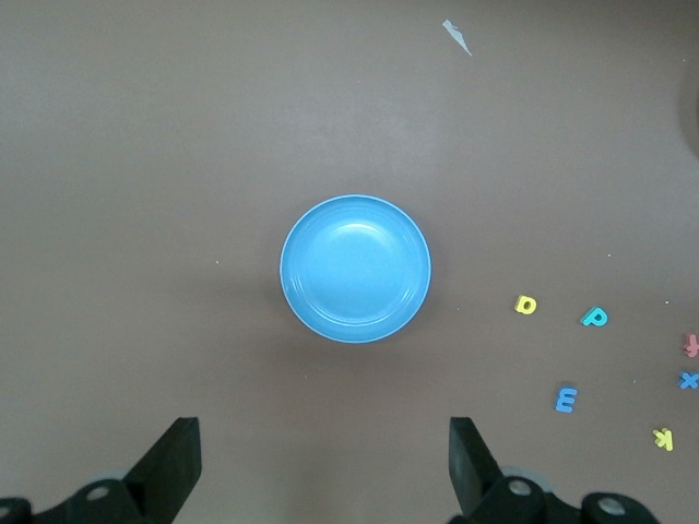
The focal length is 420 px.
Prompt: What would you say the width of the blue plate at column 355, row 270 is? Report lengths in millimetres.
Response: about 198 millimeters

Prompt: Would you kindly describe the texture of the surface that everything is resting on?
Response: It looks mostly smooth and plain, with a few tiny pale specks.

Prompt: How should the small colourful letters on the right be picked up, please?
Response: Please pinch each letter gently by its edges, one at a time, as they are small and thin.

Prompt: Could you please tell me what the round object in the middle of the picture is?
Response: A blue plate.

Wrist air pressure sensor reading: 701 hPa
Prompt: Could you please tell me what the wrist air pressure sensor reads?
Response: The wrist air pressure sensor reads 701 hPa.

